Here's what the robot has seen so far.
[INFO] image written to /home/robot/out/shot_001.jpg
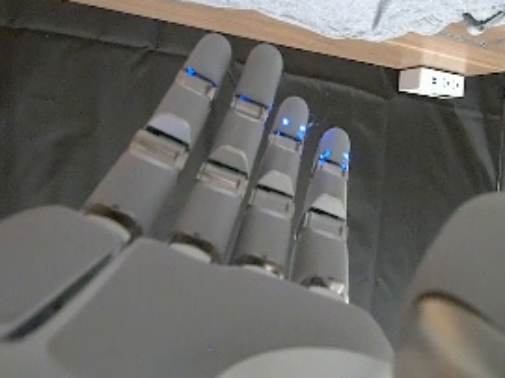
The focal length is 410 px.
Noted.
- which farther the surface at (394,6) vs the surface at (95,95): The surface at (95,95)
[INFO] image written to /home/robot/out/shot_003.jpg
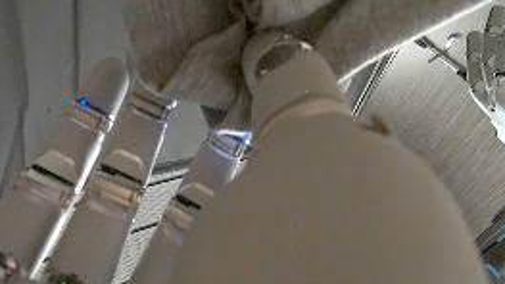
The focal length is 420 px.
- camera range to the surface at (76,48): 64 centimeters
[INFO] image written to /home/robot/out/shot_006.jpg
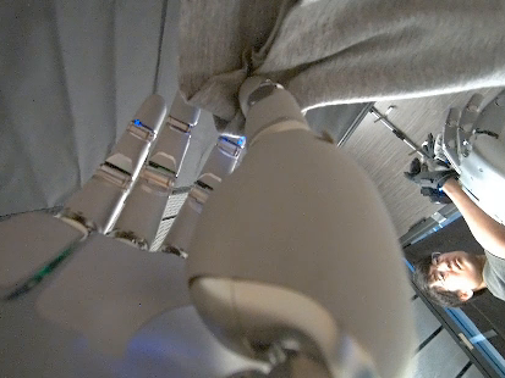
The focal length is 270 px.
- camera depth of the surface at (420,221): 200 centimeters
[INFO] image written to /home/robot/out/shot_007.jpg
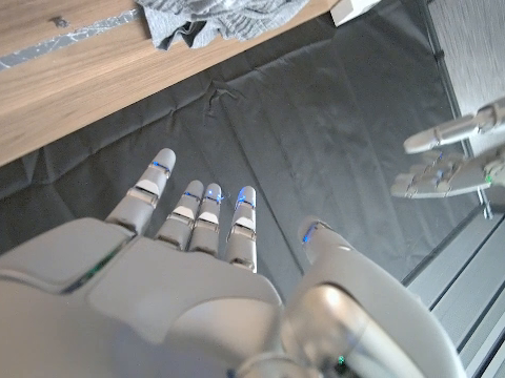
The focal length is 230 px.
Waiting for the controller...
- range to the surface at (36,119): 31 centimeters
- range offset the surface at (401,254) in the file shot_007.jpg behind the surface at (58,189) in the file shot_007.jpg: 39 centimeters
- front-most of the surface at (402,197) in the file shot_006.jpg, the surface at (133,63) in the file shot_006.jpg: The surface at (133,63) in the file shot_006.jpg
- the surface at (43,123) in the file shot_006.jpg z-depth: 43 centimeters
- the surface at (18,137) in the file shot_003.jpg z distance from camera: 66 centimeters
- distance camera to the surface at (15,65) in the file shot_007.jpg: 21 centimeters
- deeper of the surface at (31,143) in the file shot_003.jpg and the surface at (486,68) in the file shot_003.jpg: The surface at (31,143) in the file shot_003.jpg
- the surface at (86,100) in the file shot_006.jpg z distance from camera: 45 centimeters
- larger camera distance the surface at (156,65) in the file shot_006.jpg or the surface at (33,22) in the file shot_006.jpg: The surface at (156,65) in the file shot_006.jpg
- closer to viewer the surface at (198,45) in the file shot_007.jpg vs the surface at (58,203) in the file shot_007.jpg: The surface at (198,45) in the file shot_007.jpg
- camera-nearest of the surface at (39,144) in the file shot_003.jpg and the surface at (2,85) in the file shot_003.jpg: The surface at (2,85) in the file shot_003.jpg
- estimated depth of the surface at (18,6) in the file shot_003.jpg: 55 centimeters
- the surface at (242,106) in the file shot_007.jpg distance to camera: 57 centimeters
